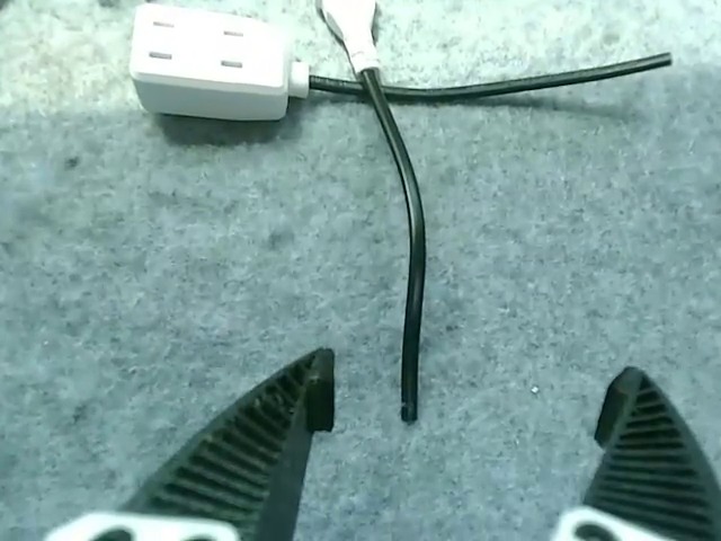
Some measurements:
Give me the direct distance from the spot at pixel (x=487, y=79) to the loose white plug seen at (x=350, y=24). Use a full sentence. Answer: distance from the spot at pixel (x=487, y=79) to the loose white plug seen at (x=350, y=24) is roughly 0.055 metres
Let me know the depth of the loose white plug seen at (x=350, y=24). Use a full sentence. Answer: In this image, the depth of the loose white plug seen at (x=350, y=24) is roughly 0.190 metres.
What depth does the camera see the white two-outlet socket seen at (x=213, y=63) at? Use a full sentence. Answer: The white two-outlet socket seen at (x=213, y=63) sits 0.161 metres from the camera.
